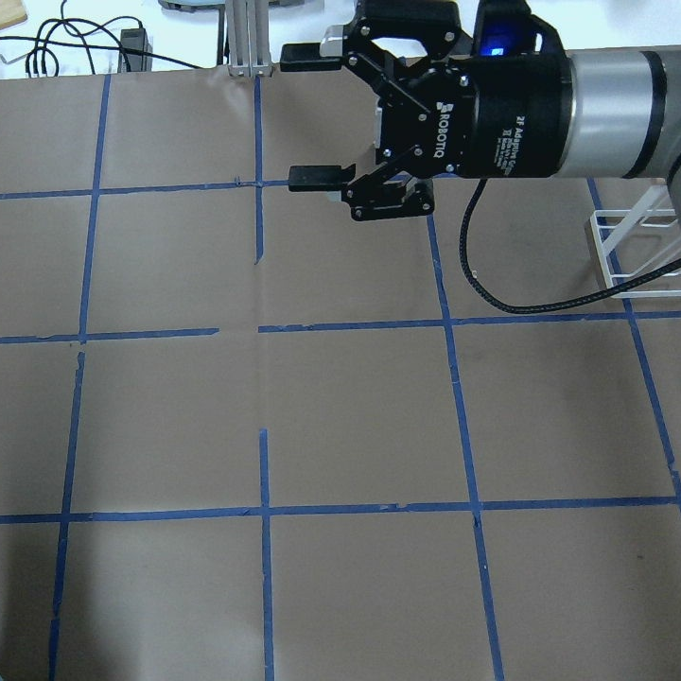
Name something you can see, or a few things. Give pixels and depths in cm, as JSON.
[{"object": "black coiled cables on desk", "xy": [124, 34], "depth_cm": 121.3}, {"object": "aluminium frame post", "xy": [248, 29], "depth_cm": 98.8}]
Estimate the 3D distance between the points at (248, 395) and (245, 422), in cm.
3.6
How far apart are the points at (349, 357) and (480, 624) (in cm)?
34.2
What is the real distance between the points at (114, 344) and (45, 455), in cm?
16.8
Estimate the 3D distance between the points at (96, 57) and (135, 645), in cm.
99.8
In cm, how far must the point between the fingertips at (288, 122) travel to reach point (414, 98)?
8.6
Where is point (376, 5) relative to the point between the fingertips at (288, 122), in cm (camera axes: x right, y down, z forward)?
4.6, -4.4, -7.1
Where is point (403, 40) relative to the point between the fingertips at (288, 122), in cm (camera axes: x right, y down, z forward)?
6.0, -2.2, -7.4
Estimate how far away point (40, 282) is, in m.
0.937
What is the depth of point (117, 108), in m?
1.054
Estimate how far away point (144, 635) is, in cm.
73.9
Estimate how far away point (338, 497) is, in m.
0.787
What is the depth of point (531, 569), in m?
0.743
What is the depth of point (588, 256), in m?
0.903
